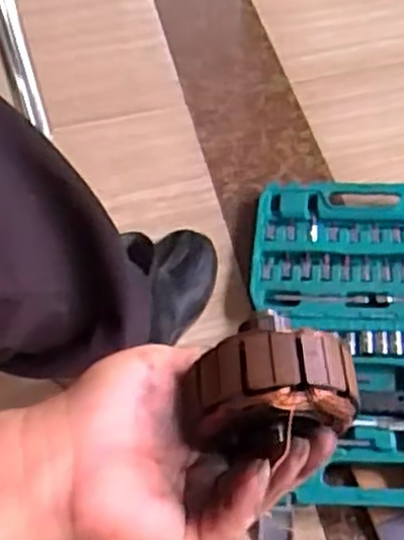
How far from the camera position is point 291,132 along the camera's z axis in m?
1.005

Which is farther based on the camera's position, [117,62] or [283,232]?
[117,62]

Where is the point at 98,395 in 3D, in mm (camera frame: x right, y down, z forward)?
(-43, 53, 325)

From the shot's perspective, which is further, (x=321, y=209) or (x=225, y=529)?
(x=321, y=209)

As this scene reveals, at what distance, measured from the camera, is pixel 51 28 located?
1175mm

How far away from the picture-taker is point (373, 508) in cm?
66.8

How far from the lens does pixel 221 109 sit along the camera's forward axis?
1.054 metres

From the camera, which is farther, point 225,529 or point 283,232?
point 283,232

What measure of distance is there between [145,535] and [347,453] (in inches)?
16.45

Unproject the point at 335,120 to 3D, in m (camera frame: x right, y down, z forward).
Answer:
(0.190, -0.213, 1.023)

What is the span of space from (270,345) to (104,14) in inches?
39.05

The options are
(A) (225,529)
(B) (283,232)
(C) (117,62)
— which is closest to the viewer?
(A) (225,529)

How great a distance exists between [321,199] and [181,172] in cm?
19.5

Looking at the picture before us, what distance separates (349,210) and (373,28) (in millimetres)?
440

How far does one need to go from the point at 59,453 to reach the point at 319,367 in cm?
11.3

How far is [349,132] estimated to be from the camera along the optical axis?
1.004 metres

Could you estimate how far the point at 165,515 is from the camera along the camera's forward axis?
309 mm

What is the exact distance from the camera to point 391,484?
26.35 inches

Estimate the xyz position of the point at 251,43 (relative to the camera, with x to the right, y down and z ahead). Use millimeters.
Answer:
(78, -353, 1130)

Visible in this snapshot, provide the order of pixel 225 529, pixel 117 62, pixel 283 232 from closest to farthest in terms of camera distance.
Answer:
pixel 225 529 < pixel 283 232 < pixel 117 62

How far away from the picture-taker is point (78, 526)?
1.006 ft

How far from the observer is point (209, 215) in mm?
929

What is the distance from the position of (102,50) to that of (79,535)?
956mm
